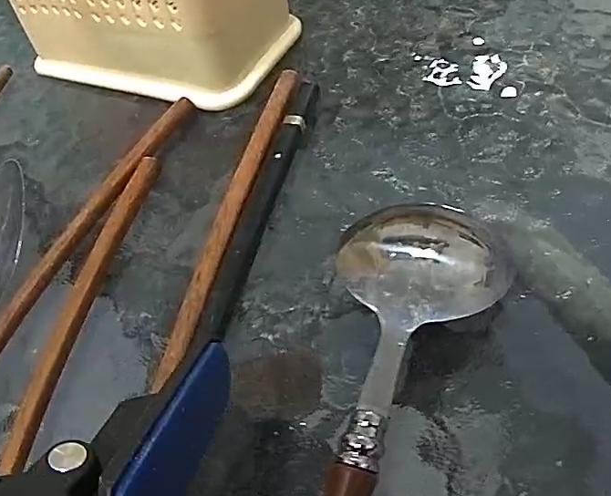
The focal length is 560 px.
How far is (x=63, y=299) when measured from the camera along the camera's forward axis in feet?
0.564

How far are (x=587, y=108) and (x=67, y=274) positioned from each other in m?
0.193

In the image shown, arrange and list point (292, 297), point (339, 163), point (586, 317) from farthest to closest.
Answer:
point (339, 163)
point (292, 297)
point (586, 317)

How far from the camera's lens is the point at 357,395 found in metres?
0.140

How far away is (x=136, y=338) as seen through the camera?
160mm

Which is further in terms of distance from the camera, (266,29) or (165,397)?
(266,29)

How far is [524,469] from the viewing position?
12.0 cm

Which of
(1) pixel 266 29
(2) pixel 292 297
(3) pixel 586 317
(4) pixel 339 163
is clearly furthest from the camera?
(1) pixel 266 29

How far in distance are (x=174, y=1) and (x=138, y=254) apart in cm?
8.5

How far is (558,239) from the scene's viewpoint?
155 mm

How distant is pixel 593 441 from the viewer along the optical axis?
0.120 metres

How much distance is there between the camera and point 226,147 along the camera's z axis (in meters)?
0.200

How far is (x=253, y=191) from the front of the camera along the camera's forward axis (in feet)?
0.582

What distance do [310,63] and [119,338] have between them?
0.131 meters

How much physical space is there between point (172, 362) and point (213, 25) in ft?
0.373

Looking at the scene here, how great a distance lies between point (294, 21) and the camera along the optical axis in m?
0.231

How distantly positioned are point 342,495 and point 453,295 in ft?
0.178

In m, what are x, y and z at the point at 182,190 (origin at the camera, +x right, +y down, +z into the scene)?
(-0.043, -0.019, 0.192)

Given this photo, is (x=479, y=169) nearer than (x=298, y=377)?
No

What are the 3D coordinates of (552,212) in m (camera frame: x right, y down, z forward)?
(0.075, -0.010, 0.160)

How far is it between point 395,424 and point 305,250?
0.194 feet

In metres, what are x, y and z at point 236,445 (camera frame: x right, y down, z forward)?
(-0.019, 0.050, 0.138)

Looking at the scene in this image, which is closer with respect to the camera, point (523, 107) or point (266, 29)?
point (523, 107)
